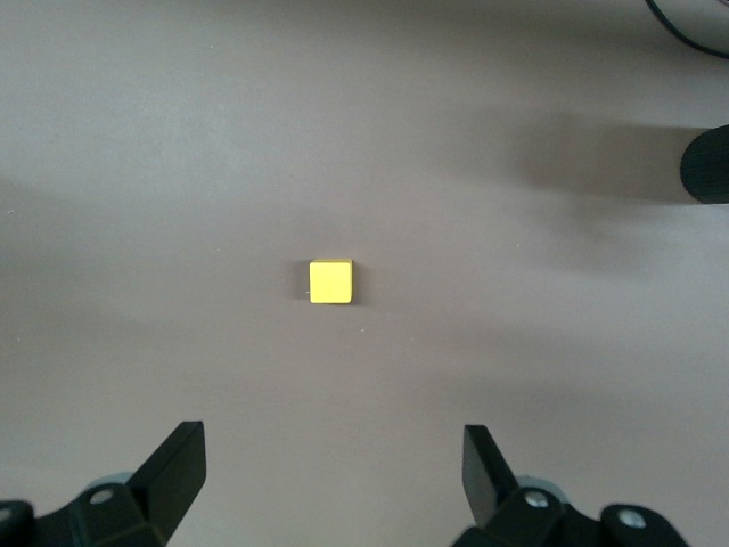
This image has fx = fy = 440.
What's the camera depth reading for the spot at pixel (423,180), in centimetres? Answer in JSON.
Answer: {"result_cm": 56.8}
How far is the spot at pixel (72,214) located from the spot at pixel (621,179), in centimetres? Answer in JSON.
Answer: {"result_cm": 72.1}
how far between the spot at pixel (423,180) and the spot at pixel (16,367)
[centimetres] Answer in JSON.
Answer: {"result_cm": 61.6}
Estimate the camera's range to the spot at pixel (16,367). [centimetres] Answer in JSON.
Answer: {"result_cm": 60.9}
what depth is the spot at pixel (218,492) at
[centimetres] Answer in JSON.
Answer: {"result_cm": 63.0}
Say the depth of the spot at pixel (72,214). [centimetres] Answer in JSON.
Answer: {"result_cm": 58.0}
